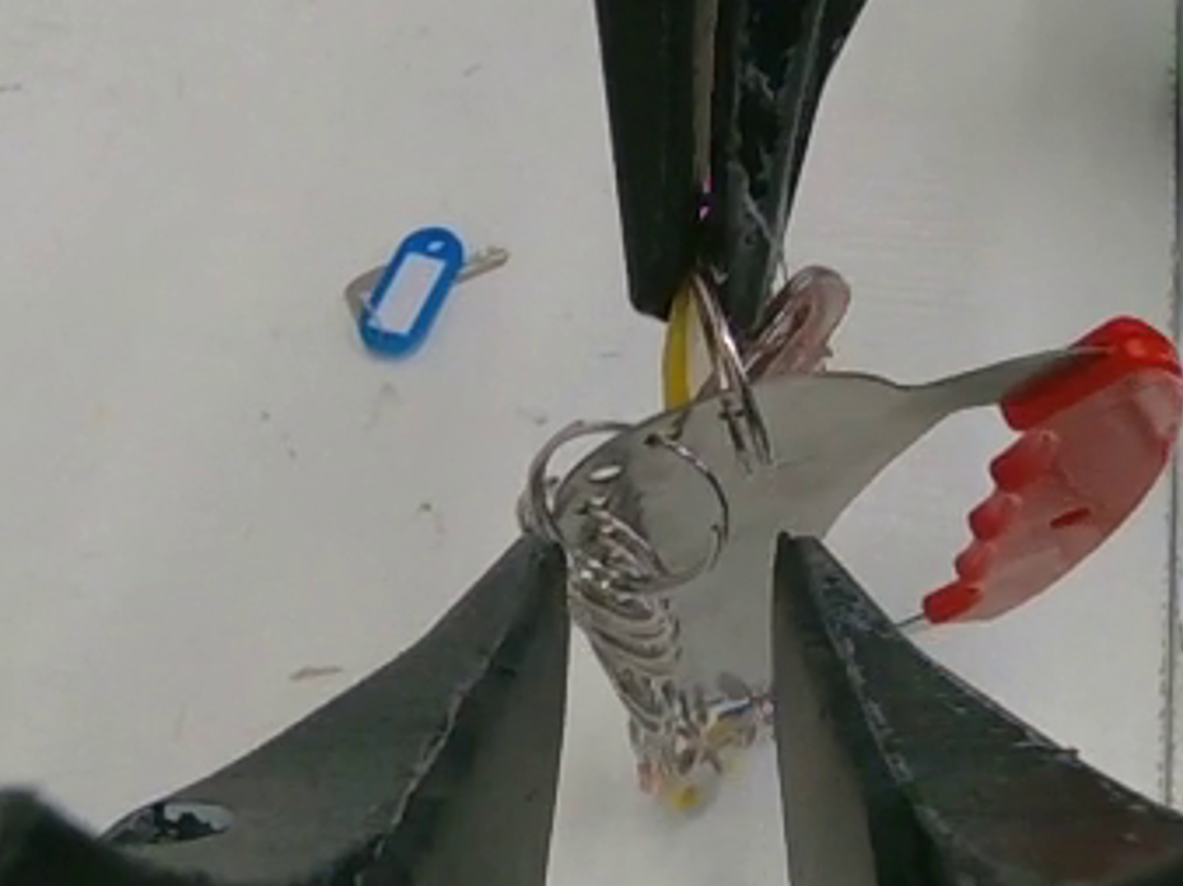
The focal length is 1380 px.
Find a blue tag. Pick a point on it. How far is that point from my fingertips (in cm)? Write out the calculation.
Where the fingertips would meet: at (674, 565), depth: about 14.9 cm
Blue tag: at (411, 288), depth: about 44.1 cm
Ahead = object depth - fingertip depth = 44.1 - 14.9 = 29.2 cm
Right of the fingertips: about -8.4 cm
Down from the fingertips: about -5.3 cm
Total distance = sqrt(ahead^2 + right^2 + down^2) = sqrt(29.2^2 + (-8.4)^2 + (-5.3)^2) = 30.8 cm
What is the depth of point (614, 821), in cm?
36.3
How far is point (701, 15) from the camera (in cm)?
12.2
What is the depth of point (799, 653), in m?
0.114
